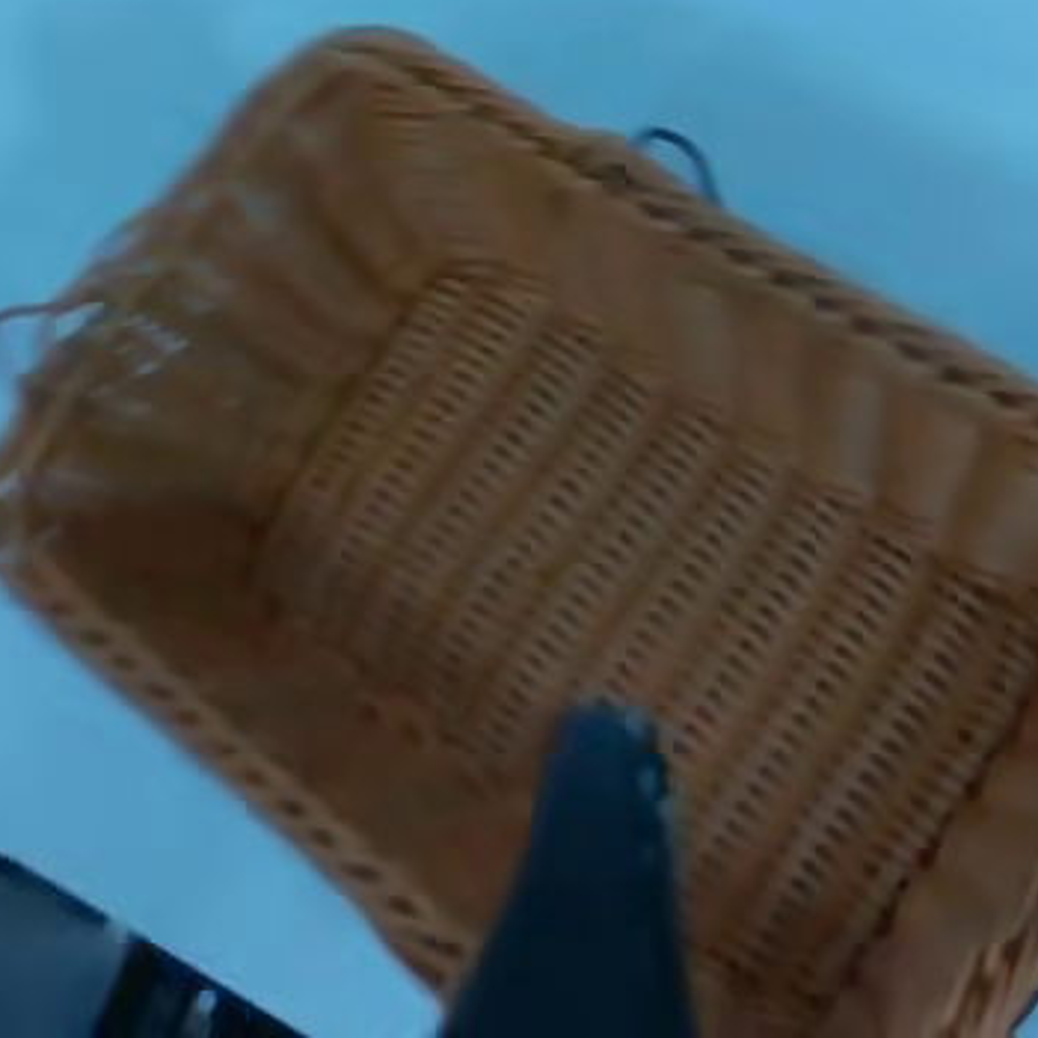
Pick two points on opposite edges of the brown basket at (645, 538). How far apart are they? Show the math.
Physical span ≈ 20.2 cm
Edges: (400, 958), (801, 255)
Span in the image = sqrt((801 - 400)^2 + (958 - 255)^2) = 809 px
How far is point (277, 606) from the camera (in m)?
0.596
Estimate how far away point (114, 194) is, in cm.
72.2
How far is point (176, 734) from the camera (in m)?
0.478
